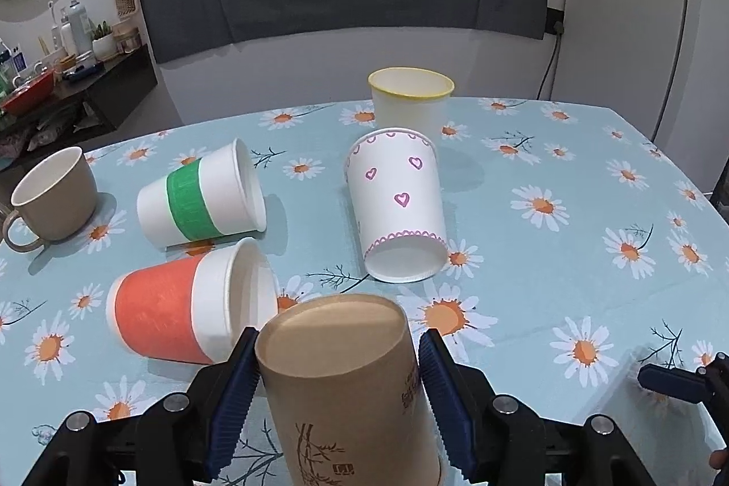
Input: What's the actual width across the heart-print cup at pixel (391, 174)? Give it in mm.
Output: That'd be about 57 millimetres.
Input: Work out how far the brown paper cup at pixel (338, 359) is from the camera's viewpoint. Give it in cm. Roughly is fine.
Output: Depth: 10 centimetres.
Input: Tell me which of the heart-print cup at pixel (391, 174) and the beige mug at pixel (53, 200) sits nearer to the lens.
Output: The heart-print cup, it seems.
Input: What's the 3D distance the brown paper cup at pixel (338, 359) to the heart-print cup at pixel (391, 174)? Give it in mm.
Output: Around 150 millimetres, point to point.
